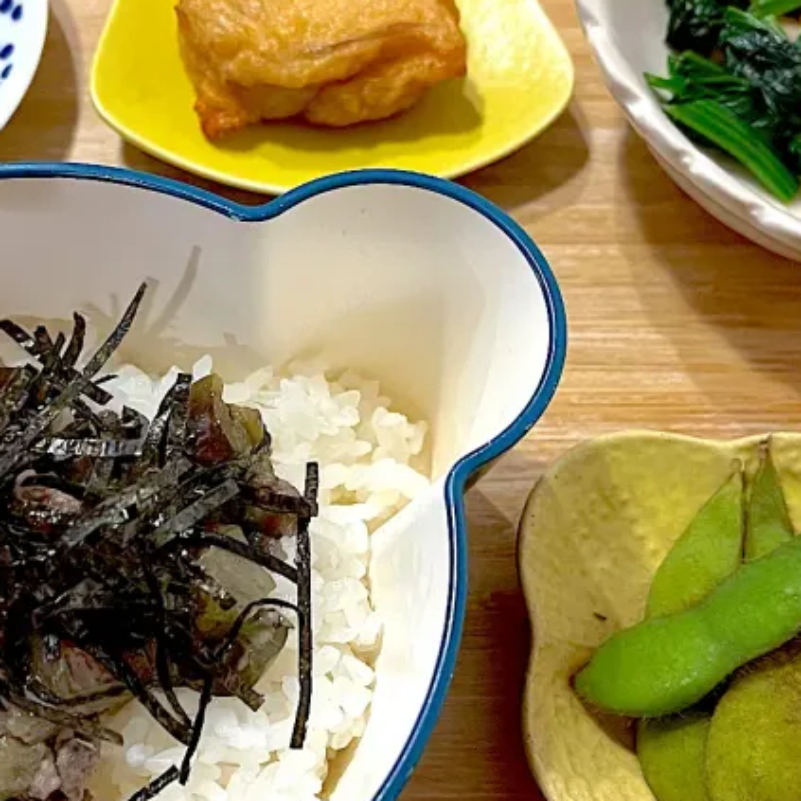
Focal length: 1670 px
Question: How far is the yellow leaf-shaped dish seen at (303, 154) from where the picture was taken?
Answer: From the lens, the yellow leaf-shaped dish seen at (303, 154) is about 283 millimetres away.

